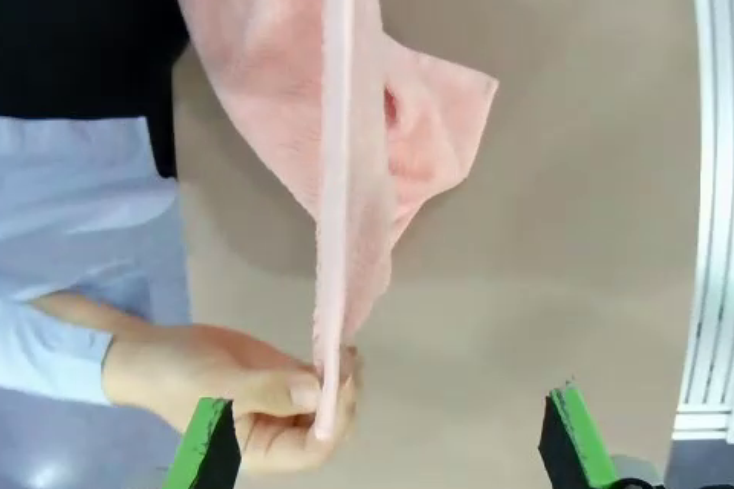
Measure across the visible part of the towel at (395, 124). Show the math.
Real span ~ 24.1 cm
Opposite edges: (266, 165), (492, 94)
Apparent span = sqrt((492 - 266)**2 + (165 - 94)**2) = 237 px
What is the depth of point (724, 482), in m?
1.486
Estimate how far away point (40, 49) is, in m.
0.444
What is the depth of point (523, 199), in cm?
55.8
